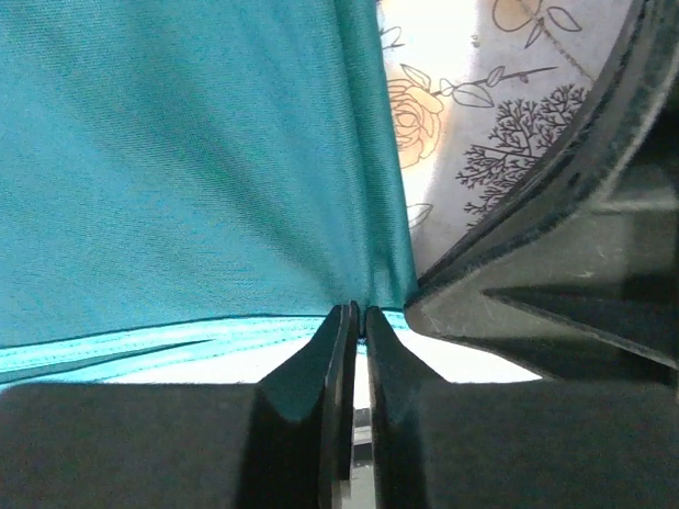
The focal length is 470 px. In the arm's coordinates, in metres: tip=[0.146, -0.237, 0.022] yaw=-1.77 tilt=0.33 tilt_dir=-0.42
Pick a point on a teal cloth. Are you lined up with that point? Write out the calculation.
Teal cloth: at (151, 179)
Spot straight below the gripper: (356, 289)
Offset right in the picture ≈ -0.061 m
Offset up in the picture ≈ 0.039 m
Picture right, in the arm's axes = (cos(yaw), sin(yaw)) = (cos(-1.77), sin(-1.77)) = (-0.198, -0.980)
Picture up, in the arm's axes = (-sin(yaw), cos(yaw)) = (0.980, -0.198)
Move = offset right × picture right + offset up × picture up = -0.061 × (-0.198, -0.980) + 0.039 × (0.980, -0.198) = (0.050, 0.052) m
Target = tip + move = (0.146, -0.237) + (0.050, 0.052) = (0.196, -0.185) m
Distance to move = √(0.050² + 0.052²) = 0.072 m
Lined up (within 0.02 m)? 0.072 ≥ 0.02, so no
